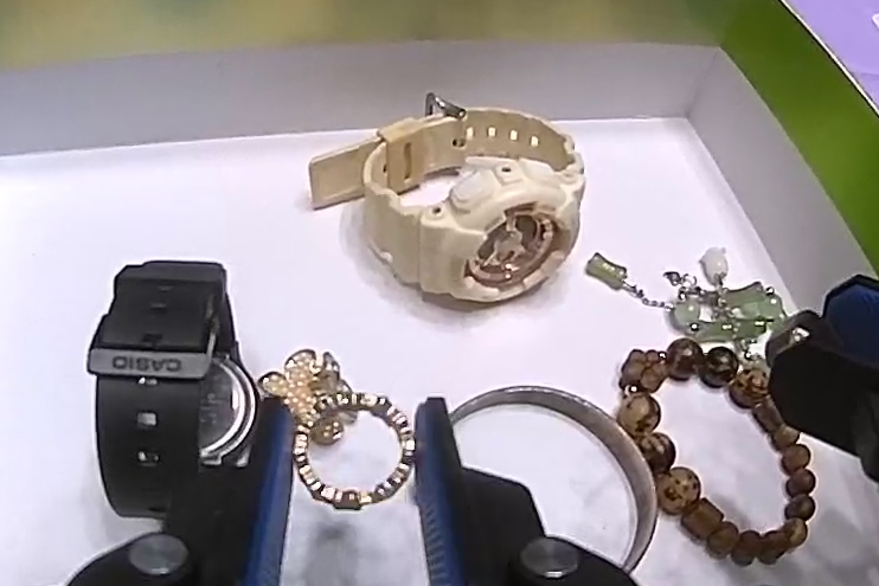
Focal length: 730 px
Input: Moving straight from the camera at a steady speed, which of the black watch at (174,404) or the cream watch at (504,227) would be reached sooner?
Output: the black watch
Input: Suppose the picture is spun 180°: on which side of the black watch at (174,404) does the cream watch at (504,227) land, left or right?
Output: left
Input: Is it accurate to tell a viewer of this photo that the black watch at (174,404) sits on the left side of the cream watch at (504,227)?
Output: yes
Input: If this scene were split into depth-ordered layers for compositing, would the layer for the black watch at (174,404) sit below the layer for the cream watch at (504,227)?
Output: no
